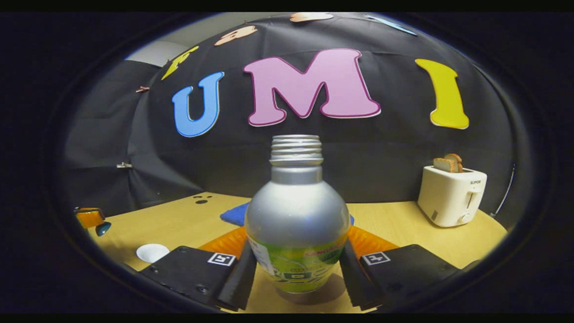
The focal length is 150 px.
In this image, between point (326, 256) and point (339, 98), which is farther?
point (339, 98)

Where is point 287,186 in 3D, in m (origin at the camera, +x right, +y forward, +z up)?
(0.000, 0.087, -0.017)

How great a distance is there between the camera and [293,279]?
0.255 ft

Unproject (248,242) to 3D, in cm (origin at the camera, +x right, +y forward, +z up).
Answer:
(-3.2, 9.7, -7.1)

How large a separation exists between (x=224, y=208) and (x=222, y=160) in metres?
0.182

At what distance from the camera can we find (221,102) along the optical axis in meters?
0.414

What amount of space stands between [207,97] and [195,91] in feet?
0.393

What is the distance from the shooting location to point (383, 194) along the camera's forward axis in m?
0.365

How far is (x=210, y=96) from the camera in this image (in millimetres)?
409

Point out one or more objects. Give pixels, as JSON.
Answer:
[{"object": "white round cup", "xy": [152, 252]}, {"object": "water bottle", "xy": [296, 222]}, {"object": "white toaster", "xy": [451, 195]}]

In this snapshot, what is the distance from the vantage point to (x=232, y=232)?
11.4 cm

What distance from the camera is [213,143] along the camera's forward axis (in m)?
0.472

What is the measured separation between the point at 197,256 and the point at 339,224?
95 millimetres

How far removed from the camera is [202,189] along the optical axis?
0.596 m

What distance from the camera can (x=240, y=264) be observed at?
0.067 m

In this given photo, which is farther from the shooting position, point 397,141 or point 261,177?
point 261,177

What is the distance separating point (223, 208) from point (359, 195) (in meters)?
0.428
